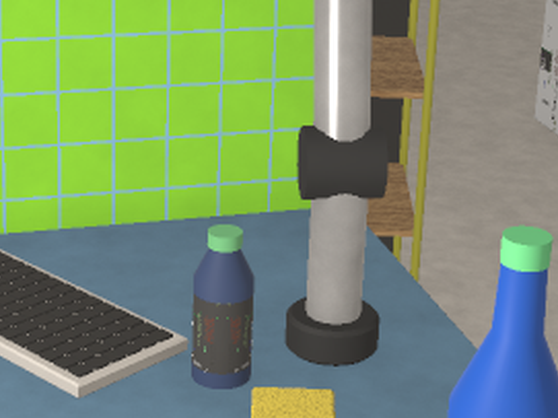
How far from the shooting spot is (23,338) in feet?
4.602

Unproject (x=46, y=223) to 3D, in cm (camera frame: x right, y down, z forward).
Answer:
(-24.8, 1.5, 166.8)

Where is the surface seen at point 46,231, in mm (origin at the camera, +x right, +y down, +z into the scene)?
(-248, 24, 1667)

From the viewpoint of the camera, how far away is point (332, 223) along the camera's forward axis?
1376 millimetres

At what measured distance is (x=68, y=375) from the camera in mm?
1349

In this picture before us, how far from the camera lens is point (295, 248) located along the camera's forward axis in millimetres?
1652

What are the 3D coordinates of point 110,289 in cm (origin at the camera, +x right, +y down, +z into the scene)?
(-16.6, 7.9, 154.3)

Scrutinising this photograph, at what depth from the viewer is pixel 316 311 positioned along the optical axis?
141.5 centimetres

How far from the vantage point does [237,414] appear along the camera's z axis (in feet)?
4.352

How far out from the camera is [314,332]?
1.402 metres

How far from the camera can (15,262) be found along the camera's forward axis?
1.551 metres

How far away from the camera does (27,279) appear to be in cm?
151.8
